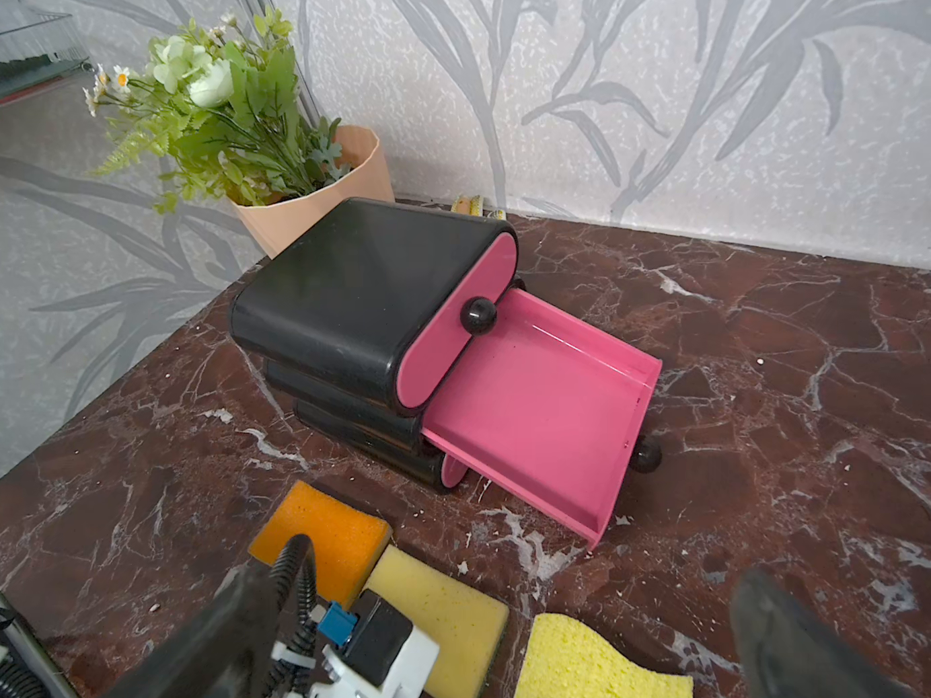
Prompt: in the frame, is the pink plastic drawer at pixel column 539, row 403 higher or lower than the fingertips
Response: higher

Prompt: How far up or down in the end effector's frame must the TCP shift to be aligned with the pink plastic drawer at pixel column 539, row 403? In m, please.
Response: down: 0.156 m

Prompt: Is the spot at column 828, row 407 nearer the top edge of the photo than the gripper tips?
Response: yes

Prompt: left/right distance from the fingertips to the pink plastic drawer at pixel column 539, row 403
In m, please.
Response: right: 0.034 m

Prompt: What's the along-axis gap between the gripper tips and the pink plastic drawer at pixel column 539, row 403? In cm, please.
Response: about 28.4 cm

